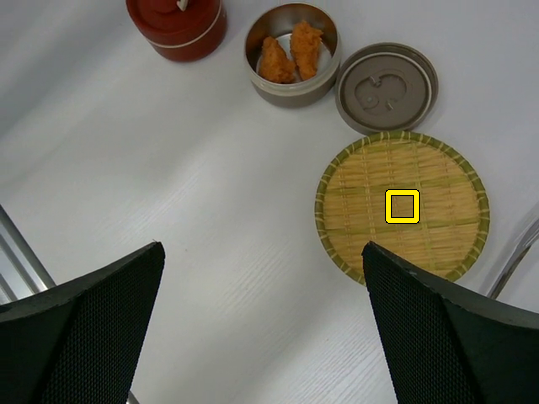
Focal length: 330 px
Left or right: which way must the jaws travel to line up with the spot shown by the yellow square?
Right.
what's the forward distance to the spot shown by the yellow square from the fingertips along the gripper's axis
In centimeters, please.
15.1 cm.
